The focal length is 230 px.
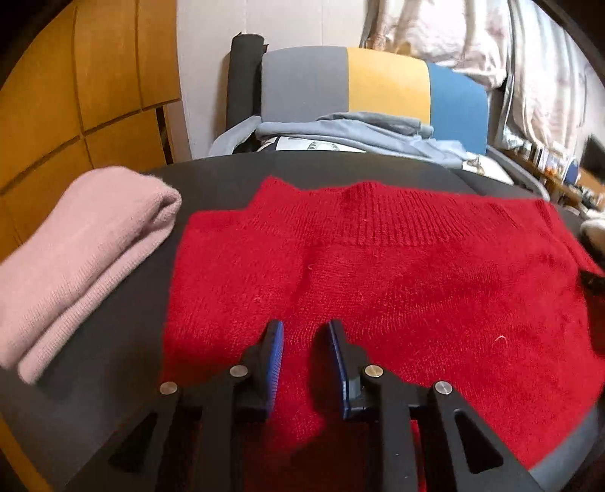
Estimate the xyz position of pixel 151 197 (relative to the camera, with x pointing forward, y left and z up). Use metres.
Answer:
(0.176, 0.138, 0.061)

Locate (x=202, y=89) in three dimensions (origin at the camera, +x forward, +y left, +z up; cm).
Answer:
(93.7, 55.3, 97.3)

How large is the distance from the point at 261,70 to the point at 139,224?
3.248 ft

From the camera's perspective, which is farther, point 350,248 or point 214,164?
point 214,164

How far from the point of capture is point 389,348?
0.343ft

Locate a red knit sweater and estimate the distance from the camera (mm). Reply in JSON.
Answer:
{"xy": [397, 273], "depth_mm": 137}

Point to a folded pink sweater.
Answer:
(76, 257)

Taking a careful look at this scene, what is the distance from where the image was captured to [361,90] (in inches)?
29.44

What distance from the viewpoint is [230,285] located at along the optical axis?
0.132 m

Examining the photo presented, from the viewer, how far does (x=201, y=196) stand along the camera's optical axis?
10.80 inches

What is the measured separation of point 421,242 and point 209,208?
0.221 meters

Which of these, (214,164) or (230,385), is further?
(214,164)

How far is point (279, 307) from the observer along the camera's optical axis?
0.124m

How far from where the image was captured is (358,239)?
0.524ft

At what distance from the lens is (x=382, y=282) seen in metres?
0.133

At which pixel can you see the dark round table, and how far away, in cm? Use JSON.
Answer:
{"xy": [223, 181], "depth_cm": 30.6}

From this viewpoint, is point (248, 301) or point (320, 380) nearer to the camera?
point (320, 380)

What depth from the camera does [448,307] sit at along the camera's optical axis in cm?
11.6

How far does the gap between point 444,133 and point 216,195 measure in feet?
3.443

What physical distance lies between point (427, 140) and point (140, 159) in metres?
1.208
